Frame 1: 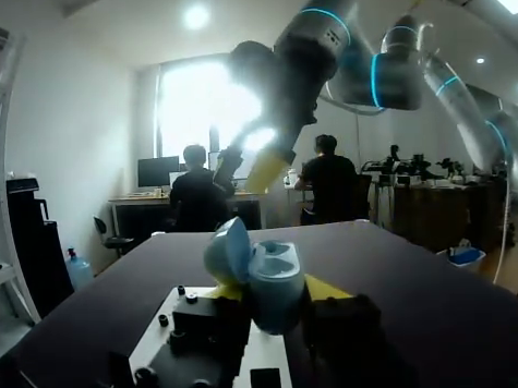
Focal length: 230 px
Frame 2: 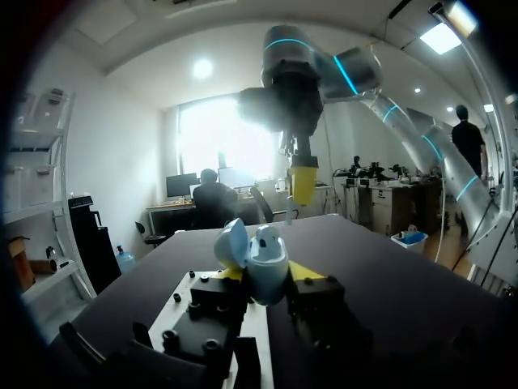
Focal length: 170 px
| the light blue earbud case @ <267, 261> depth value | 0.3 ft. |
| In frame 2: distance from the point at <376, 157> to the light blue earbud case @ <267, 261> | 9.9 ft. |
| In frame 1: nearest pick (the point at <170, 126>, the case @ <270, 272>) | The case @ <270, 272>. |
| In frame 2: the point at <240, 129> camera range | 8.5 ft. |
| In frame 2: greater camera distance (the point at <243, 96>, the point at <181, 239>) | The point at <181, 239>. |
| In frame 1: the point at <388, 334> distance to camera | 0.6 ft. |
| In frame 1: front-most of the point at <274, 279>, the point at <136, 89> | The point at <274, 279>. |
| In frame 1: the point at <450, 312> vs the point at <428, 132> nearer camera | The point at <450, 312>. |
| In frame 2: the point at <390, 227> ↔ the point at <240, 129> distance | 8.2 ft. |
